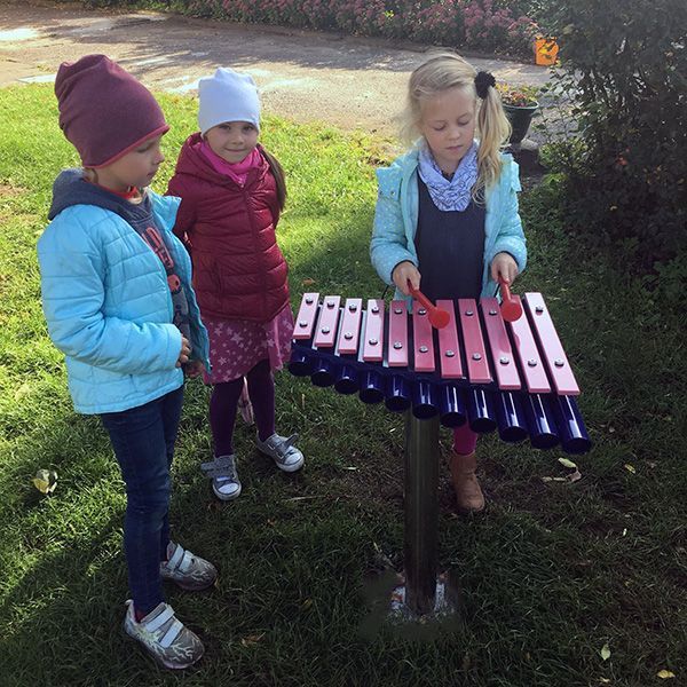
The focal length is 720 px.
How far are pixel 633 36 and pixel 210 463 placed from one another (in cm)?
330

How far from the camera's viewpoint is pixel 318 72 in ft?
32.9

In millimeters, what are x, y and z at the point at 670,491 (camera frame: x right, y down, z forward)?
(1364, 619, 3000)

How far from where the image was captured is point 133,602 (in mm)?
2396

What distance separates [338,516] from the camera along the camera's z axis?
2.91 m

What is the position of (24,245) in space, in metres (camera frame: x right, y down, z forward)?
(-2.22, -0.68, 5.00)

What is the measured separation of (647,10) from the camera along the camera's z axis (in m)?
3.92

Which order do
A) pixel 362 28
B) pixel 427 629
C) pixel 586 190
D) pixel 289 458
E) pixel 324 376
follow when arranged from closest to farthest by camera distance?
pixel 324 376
pixel 427 629
pixel 289 458
pixel 586 190
pixel 362 28

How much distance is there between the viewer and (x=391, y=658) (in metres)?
2.38

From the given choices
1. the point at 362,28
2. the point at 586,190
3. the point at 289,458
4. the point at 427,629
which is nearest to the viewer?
the point at 427,629

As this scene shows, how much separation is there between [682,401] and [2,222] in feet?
15.6

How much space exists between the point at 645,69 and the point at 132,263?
3410 millimetres

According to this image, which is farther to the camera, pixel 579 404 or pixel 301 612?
pixel 579 404

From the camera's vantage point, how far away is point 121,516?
2.91 m

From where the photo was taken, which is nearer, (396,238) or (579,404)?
(396,238)

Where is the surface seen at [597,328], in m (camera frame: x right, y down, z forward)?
(1.42, -0.09, 4.03)

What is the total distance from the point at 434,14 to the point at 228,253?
9.85 metres

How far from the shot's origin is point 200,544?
2.81 metres

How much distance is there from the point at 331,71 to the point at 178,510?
8424mm

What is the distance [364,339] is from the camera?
6.75ft

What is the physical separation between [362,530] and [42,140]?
5636 millimetres

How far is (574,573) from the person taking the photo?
269 centimetres

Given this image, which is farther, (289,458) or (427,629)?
(289,458)
